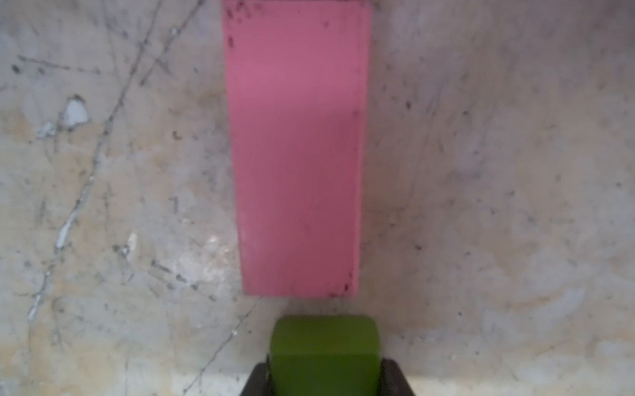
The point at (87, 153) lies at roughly 3.4 in from the camera.
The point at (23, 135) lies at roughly 3.4 in from the camera.
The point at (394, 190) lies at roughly 3.4 in from the camera.
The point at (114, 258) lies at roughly 3.7 in from the camera.
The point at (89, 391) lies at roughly 4.2 in from the camera.
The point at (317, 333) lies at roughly 3.5 in from the camera.
